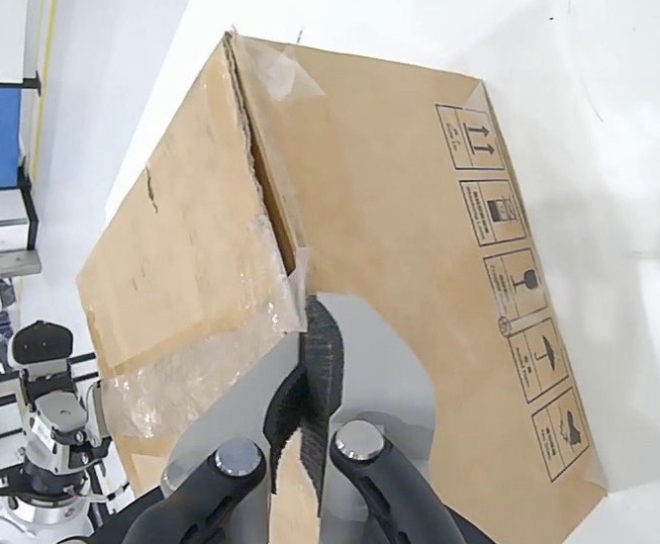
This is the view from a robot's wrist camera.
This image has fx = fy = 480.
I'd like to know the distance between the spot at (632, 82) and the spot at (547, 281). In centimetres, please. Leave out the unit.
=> 10.1
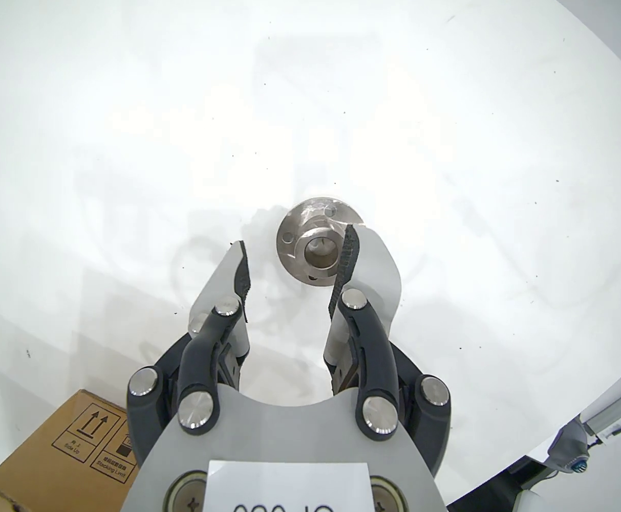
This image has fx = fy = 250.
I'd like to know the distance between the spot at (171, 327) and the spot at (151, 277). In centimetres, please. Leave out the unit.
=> 4.2
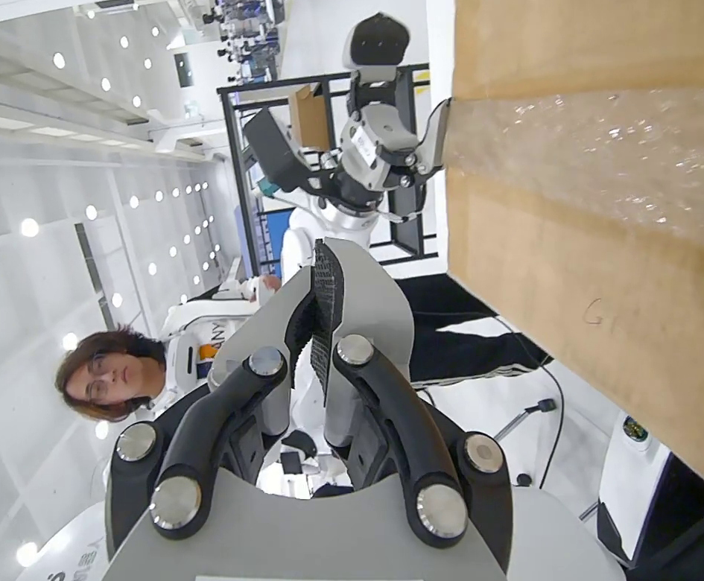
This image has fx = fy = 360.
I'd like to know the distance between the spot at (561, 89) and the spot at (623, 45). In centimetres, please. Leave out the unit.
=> 3.4
